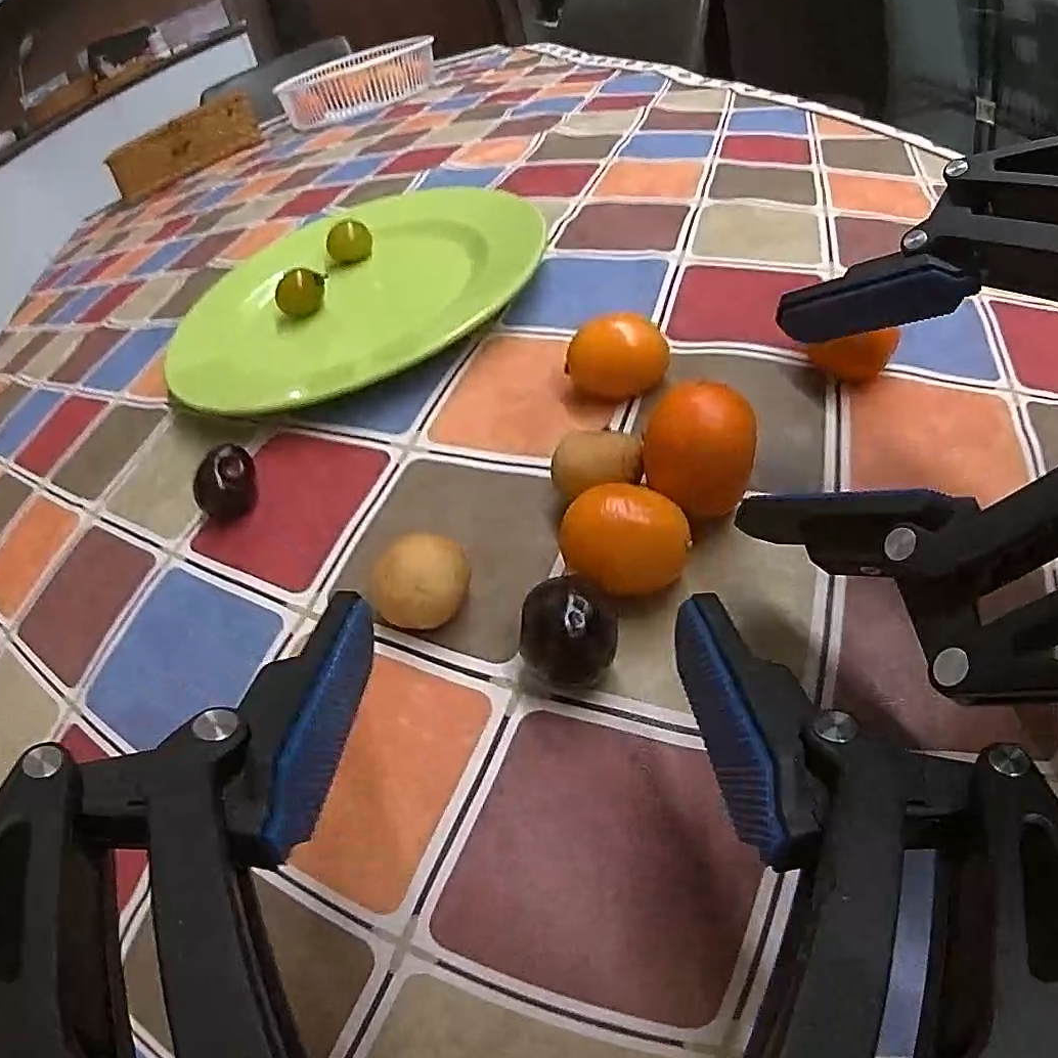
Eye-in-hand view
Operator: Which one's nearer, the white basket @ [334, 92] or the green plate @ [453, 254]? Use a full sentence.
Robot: Of the white basket @ [334, 92] and the green plate @ [453, 254], the one in front from the camera's view is the green plate.
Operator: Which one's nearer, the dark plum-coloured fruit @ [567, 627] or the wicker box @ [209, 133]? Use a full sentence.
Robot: Of the dark plum-coloured fruit @ [567, 627] and the wicker box @ [209, 133], the one in front from the camera's view is the dark plum-coloured fruit.
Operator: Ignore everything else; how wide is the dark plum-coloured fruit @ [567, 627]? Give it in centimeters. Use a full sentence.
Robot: The width of the dark plum-coloured fruit @ [567, 627] is 2.3 cm.
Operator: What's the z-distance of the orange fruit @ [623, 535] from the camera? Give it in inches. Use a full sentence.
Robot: The orange fruit @ [623, 535] is at a depth of 6.2 in.
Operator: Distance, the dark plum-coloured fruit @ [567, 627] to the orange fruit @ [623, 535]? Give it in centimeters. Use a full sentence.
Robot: As the crow flies, the dark plum-coloured fruit @ [567, 627] to the orange fruit @ [623, 535] is 2.9 cm.
